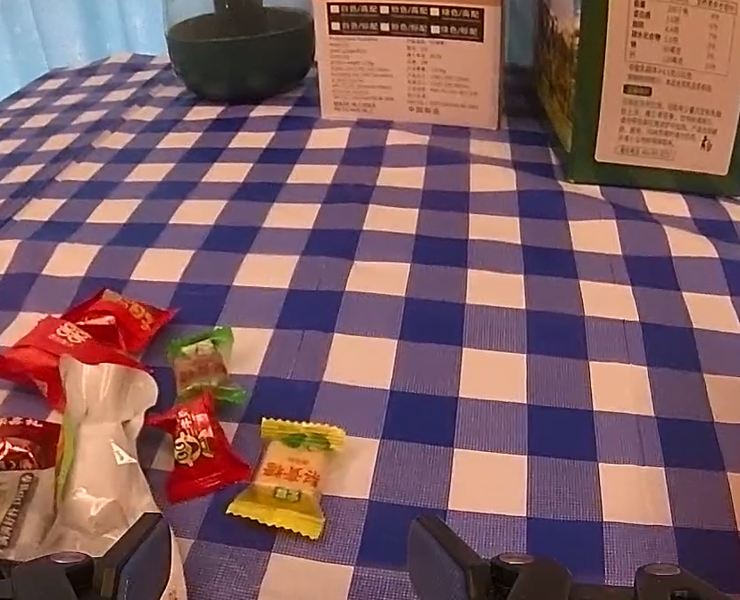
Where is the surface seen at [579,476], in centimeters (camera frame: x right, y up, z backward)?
(7.9, -6.3, -23.3)

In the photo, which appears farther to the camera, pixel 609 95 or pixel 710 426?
pixel 609 95

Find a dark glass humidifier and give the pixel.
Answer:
[236,10]

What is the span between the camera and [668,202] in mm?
389

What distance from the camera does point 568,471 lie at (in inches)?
9.24

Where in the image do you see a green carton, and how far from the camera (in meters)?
[661, 28], 0.339 meters

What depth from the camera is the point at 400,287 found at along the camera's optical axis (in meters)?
0.32

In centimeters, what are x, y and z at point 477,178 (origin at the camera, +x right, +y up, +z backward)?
(6.6, 7.4, -40.3)

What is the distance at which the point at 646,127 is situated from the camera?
37.7cm

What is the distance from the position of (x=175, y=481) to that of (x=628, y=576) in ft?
0.53

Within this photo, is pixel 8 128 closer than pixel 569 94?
No

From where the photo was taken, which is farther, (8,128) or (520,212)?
(8,128)

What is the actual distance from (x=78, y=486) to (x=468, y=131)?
1.203ft

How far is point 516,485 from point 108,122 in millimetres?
443

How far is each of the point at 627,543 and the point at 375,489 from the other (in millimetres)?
92

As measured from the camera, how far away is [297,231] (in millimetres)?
359

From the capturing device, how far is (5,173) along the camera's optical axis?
0.45m

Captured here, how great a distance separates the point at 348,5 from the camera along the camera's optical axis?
0.44m

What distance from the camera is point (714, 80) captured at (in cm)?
35.1

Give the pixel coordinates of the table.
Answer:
(379, 250)
